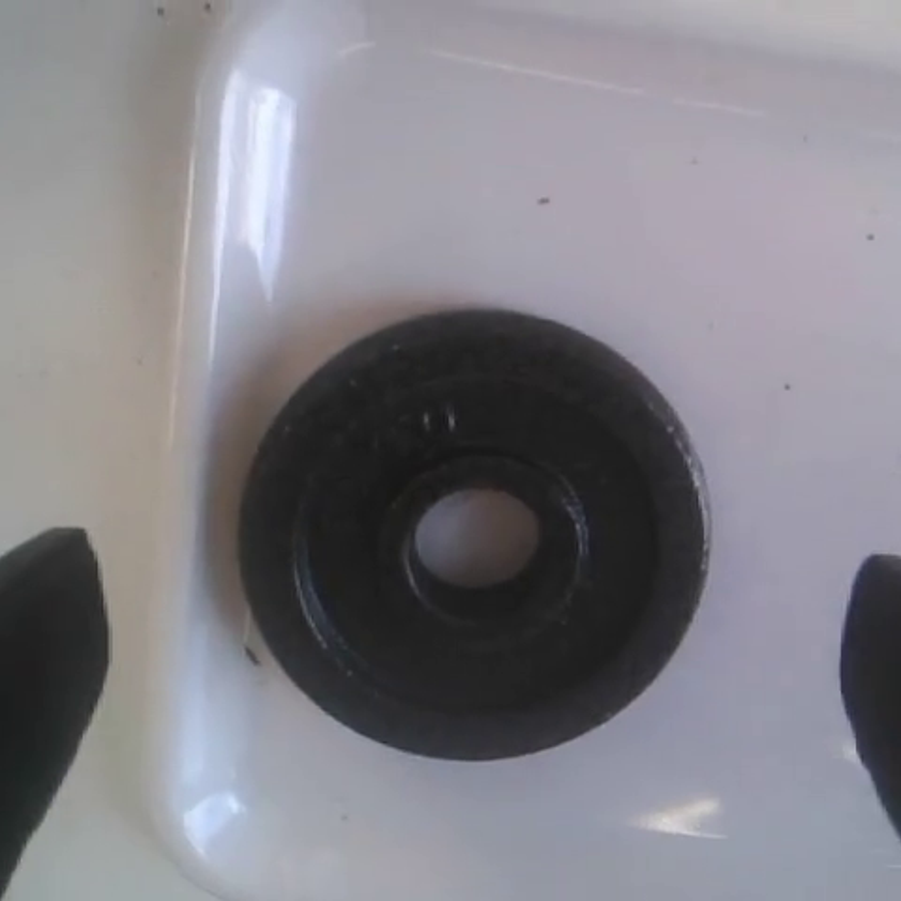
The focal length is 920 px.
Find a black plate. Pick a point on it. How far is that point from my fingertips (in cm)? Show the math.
Where the fingertips would meet: at (488, 655), depth ≈ 12.0 cm
Black plate: at (477, 537), depth ≈ 18.7 cm
Forward = object depth - fingertip depth = 18.7 - 12.0 = 6.7 cm
Right of the fingertips ≈ -0.3 cm
Down from the fingertips ≈ -0.6 cm
Straight-line distance = √(forward² + right² + down²) = √(6.7² + (-0.3)² + (-0.6)²) = 6.7 cm
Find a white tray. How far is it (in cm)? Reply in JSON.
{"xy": [836, 244], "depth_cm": 18.2}
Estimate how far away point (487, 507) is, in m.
0.186
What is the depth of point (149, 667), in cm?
10.2
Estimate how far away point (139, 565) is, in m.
0.187
